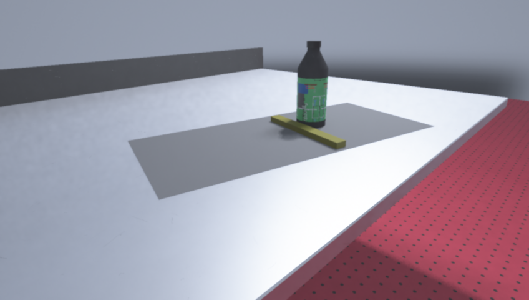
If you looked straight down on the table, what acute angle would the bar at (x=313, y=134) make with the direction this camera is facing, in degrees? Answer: 32°
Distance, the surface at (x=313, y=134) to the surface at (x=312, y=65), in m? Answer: 0.144 m
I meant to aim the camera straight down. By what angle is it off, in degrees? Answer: 68°
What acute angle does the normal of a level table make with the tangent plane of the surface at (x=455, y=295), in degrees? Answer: 90°
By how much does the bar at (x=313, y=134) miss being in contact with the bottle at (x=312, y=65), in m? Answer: 0.006 m
